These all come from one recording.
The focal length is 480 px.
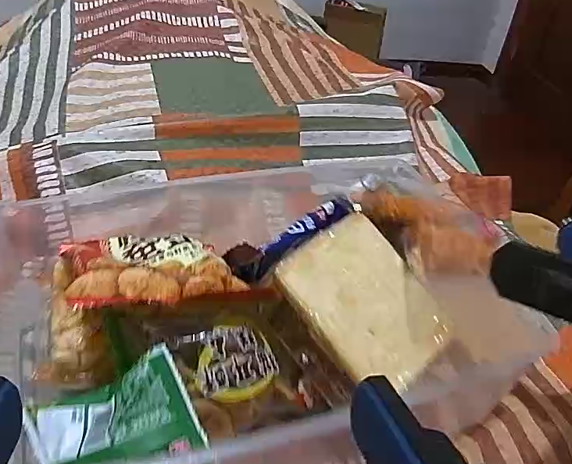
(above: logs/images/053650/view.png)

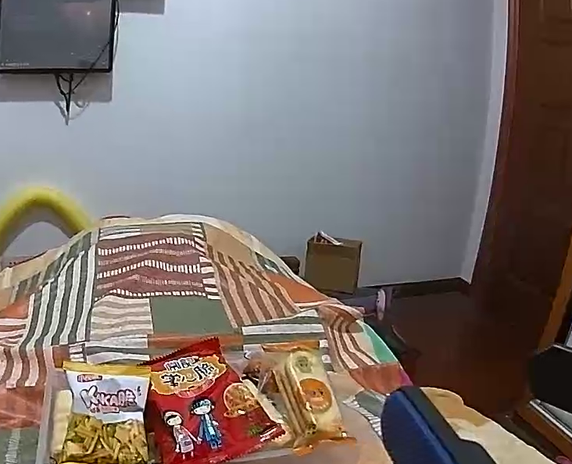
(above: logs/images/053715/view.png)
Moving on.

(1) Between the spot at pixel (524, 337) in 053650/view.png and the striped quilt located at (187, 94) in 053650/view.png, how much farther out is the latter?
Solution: ~8.4 inches.
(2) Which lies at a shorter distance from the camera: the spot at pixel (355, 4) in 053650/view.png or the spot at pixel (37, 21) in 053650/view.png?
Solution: The spot at pixel (37, 21) in 053650/view.png.
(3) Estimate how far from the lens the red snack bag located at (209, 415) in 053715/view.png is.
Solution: ~12.7 inches.
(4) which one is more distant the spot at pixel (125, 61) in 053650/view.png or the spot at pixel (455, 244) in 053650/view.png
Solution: The spot at pixel (125, 61) in 053650/view.png.
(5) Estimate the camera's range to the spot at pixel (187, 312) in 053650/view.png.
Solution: ~7.5 inches.
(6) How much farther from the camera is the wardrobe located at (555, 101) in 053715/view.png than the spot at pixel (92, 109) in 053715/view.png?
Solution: ~16.7 inches.
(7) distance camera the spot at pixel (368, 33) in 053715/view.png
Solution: ~74.9 inches.
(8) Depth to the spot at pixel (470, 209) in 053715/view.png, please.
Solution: ~97.4 inches.
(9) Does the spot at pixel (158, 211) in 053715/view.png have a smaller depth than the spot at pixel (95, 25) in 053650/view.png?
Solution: No.
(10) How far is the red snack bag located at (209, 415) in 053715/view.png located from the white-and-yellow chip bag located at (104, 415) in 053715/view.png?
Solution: ~3.0 inches.
